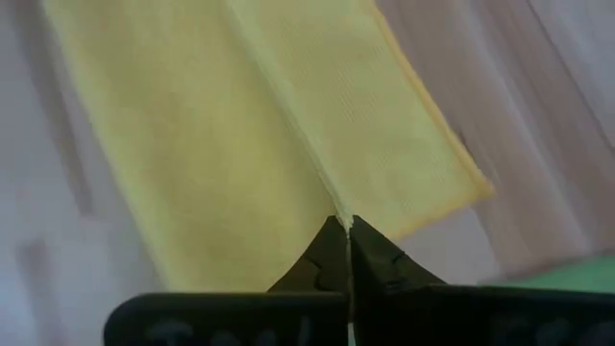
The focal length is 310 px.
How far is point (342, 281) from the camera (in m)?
0.068
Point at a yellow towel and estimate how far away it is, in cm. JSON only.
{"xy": [270, 125], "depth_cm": 15.9}
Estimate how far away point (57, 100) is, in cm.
16.7
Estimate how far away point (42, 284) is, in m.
0.154
